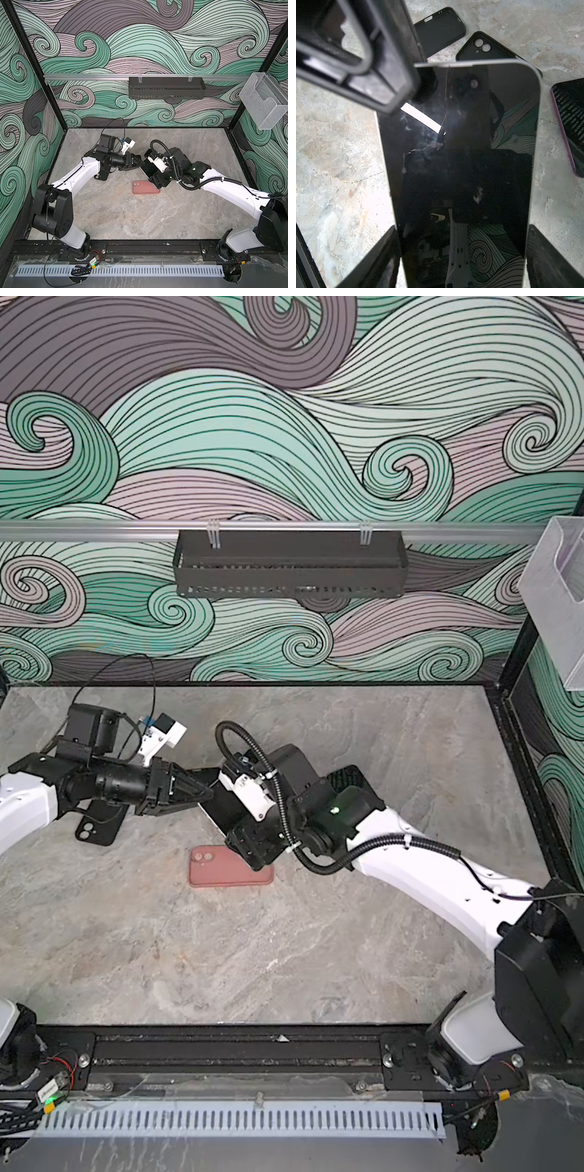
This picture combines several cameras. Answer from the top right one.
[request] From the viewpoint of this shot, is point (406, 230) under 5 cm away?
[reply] No.
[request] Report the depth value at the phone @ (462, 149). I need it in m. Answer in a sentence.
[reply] The camera sees the phone @ (462, 149) at a depth of 0.072 m.
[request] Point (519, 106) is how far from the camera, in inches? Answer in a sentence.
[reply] Point (519, 106) has a depth from the camera of 2.5 in.
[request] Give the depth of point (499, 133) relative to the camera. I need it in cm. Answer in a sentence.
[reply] The camera sees point (499, 133) at a depth of 6.7 cm.
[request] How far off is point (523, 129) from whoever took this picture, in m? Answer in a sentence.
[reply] The depth of point (523, 129) is 0.065 m.
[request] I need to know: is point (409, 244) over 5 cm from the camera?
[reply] Yes.
